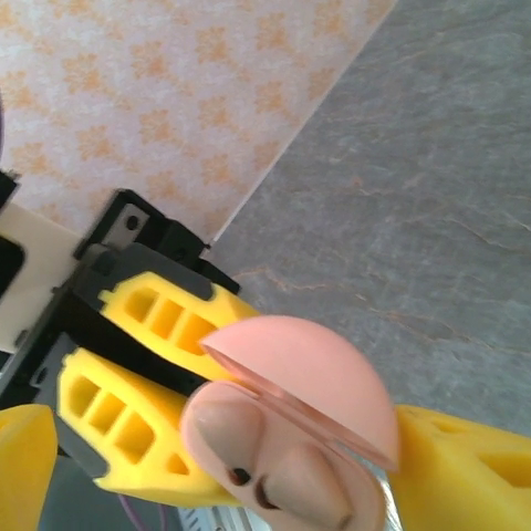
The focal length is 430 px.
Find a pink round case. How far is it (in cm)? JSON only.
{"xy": [272, 431], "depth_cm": 8.8}
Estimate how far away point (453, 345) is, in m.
0.339
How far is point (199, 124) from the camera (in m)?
0.675
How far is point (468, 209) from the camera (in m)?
0.378
